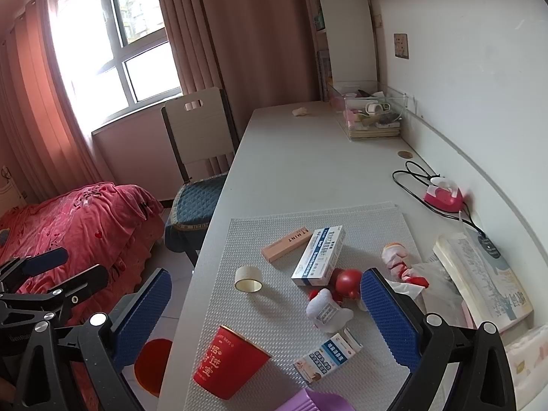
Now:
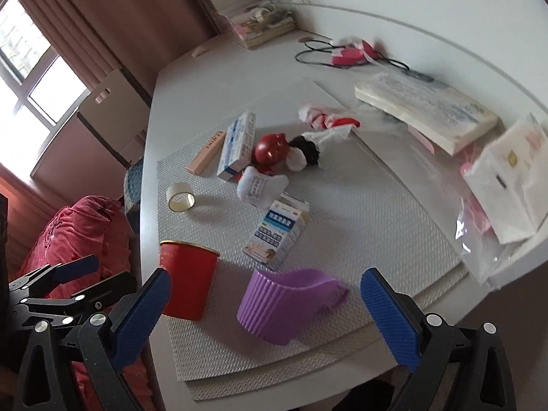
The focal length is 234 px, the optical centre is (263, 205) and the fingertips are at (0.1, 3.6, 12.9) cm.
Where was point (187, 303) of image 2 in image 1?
[223, 384]
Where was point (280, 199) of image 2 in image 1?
[341, 333]
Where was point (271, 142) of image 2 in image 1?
[356, 280]
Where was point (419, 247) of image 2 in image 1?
out of view
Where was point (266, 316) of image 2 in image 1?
out of view
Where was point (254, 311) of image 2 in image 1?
out of view
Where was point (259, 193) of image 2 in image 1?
[327, 320]
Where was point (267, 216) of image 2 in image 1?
[325, 344]
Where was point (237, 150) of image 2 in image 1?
[321, 267]
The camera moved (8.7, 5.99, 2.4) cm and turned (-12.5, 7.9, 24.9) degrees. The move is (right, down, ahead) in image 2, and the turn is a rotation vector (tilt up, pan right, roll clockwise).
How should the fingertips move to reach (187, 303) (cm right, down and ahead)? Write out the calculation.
In image 1: (223, 384)
Lens distortion: too large to triangulate
Depth by eye ~ 21.3 cm
Right of the camera ~ -7.7 cm
Down from the camera ~ 9.9 cm
Offset = (right, down, depth) - fingertips = (-7.7, 9.9, 21.3) - (0.1, 3.6, 12.9) = (-7.8, 6.3, 8.4) cm
Between the fingers? no
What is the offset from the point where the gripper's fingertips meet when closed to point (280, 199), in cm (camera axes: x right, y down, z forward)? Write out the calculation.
In image 1: (341, 333)
Lens distortion: too large to triangulate
Depth by eye ~ 25.3 cm
Right of the camera = (x - centre x) * depth / focal length = (280 - 263) * 25.3 / 234 = 1.8 cm
Down from the camera = (y - centre y) * depth / focal length = (199 - 205) * 25.3 / 234 = -0.6 cm
Offset = (right, down, depth) - fingertips = (1.8, -0.6, 25.3) - (0.1, 3.6, 12.9) = (1.7, -4.2, 12.4) cm
Between the fingers? no
